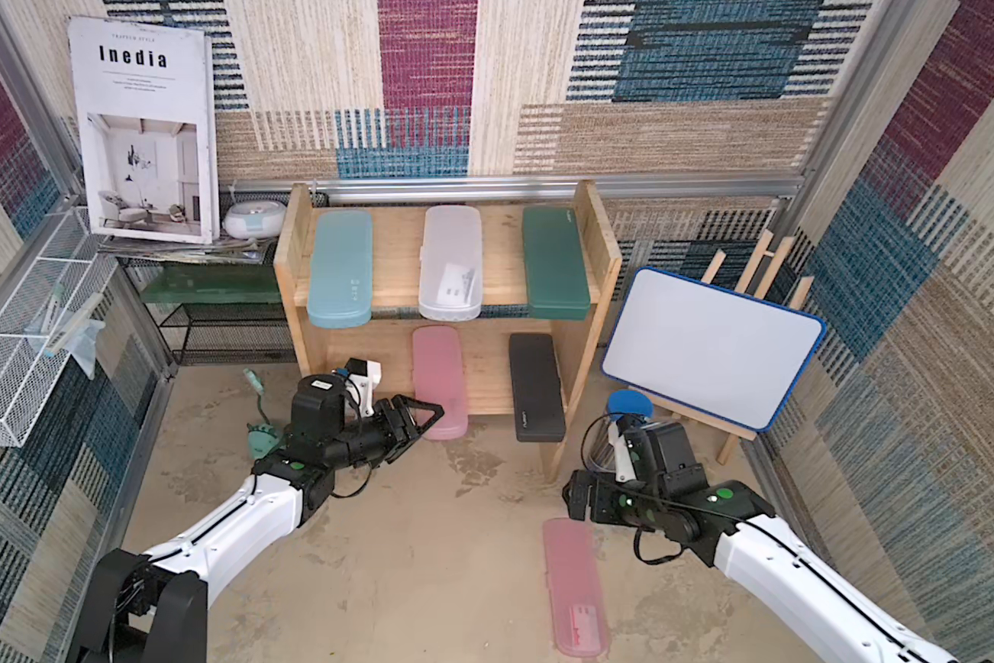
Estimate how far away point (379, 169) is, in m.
0.953
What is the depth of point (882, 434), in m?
0.838
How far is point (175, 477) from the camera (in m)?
1.048
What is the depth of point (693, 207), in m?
1.022
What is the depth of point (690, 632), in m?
0.873
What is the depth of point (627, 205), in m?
1.018
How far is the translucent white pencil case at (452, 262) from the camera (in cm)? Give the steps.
Edge pixels: (421, 262), (482, 262)
True size ≈ 7.6 cm
Size in pixels = 482 - 421 = 61 px
Focal length ≈ 580 px
Distance = focal length · true size / size in pixels = 580 · 7.6 / 61 = 72.3 cm
